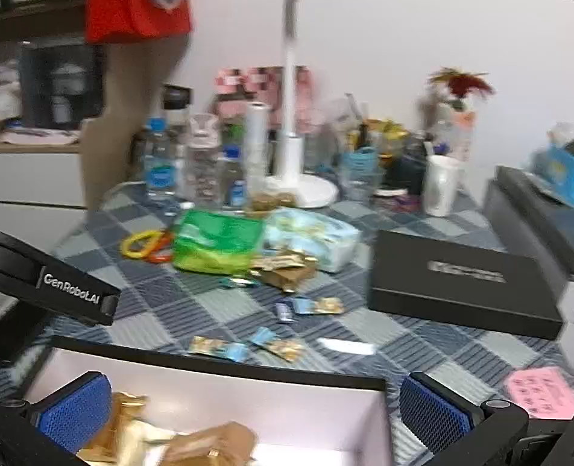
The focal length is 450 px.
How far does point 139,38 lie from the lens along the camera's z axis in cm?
90.3

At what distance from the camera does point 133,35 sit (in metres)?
0.870

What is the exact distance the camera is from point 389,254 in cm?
72.9

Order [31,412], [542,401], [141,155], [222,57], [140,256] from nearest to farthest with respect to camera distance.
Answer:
1. [31,412]
2. [542,401]
3. [140,256]
4. [141,155]
5. [222,57]

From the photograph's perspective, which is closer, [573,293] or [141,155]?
[573,293]

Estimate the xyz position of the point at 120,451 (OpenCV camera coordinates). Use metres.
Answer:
(-0.142, 0.187, 0.336)

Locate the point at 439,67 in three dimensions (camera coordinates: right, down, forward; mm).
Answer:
(423, -460, 1142)

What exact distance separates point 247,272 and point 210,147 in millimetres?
285

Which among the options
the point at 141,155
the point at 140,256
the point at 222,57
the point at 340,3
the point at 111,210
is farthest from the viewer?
the point at 222,57

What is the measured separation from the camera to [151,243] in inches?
29.89

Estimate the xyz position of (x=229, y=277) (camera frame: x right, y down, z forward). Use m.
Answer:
(-0.089, 0.068, 0.694)

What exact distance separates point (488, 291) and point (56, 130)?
1014 millimetres

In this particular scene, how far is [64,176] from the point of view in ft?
3.179

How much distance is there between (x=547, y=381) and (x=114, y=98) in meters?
1.093

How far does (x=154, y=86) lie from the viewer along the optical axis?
1247 mm

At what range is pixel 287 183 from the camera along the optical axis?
40.06 inches

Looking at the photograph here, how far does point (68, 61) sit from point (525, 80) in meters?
1.226

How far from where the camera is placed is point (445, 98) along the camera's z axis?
1.092 meters

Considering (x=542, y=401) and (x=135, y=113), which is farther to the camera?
(x=135, y=113)

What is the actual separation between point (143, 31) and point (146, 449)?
83.1 centimetres

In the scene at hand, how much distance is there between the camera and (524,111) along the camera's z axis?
1.155 m

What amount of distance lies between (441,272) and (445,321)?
8.9 centimetres

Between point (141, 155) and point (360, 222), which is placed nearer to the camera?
point (360, 222)
